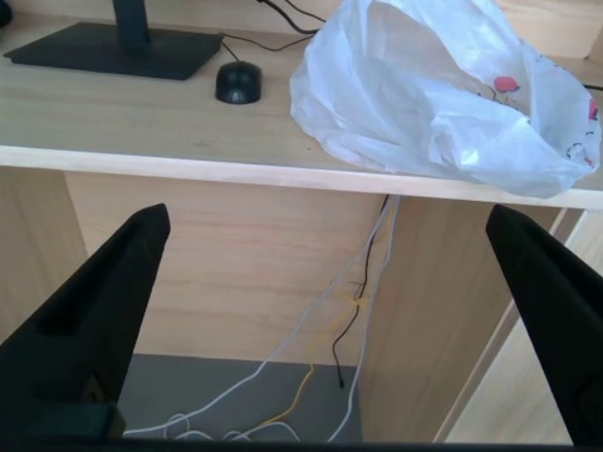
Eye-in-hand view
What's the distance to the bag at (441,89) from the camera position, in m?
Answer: 0.263 m
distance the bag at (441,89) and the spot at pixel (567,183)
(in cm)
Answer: 10.2 cm
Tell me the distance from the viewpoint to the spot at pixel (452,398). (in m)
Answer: 0.587 m
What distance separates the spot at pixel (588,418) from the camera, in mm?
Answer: 83 mm
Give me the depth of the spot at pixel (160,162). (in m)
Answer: 0.344 m
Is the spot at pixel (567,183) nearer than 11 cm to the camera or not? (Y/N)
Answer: N
